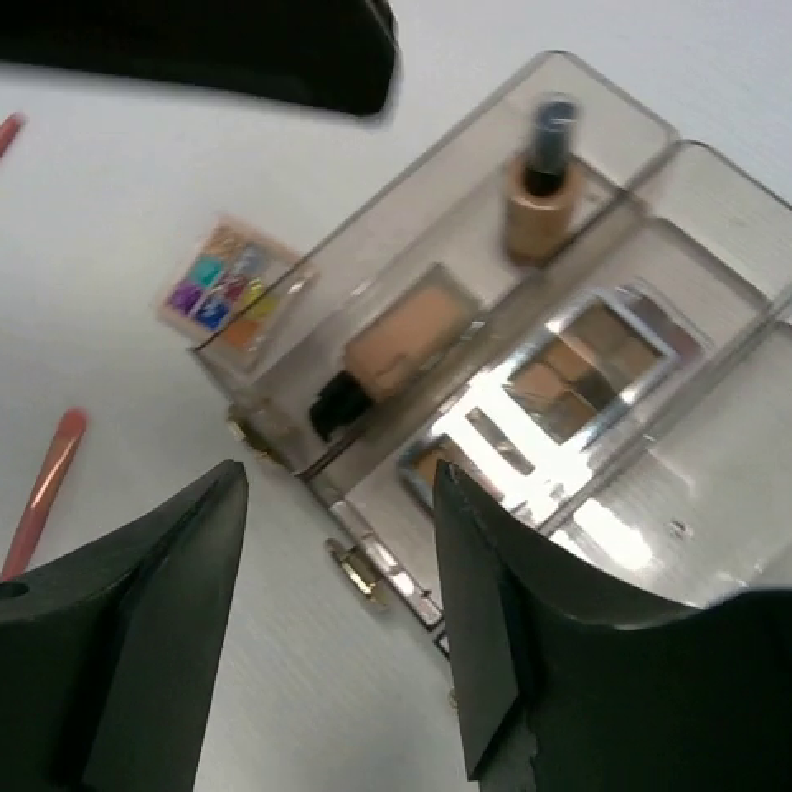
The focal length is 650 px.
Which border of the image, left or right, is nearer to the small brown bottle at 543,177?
right
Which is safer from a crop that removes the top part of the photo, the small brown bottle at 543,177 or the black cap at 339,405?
the black cap
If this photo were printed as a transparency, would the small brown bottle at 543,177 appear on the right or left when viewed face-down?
left
